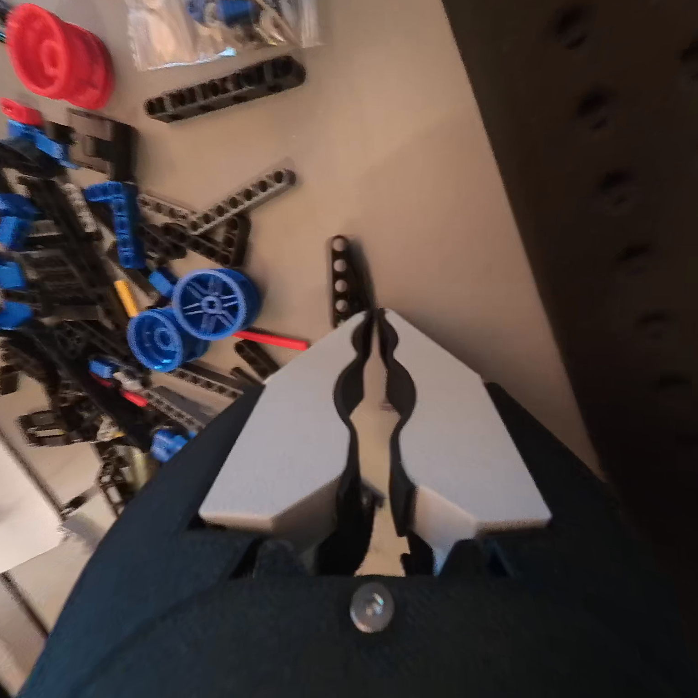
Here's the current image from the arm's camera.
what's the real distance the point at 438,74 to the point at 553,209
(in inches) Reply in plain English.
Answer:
Just about 2.5 in.
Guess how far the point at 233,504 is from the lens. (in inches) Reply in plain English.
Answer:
Around 2.7 in.
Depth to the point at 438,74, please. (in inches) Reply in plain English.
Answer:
The depth is 4.9 in.
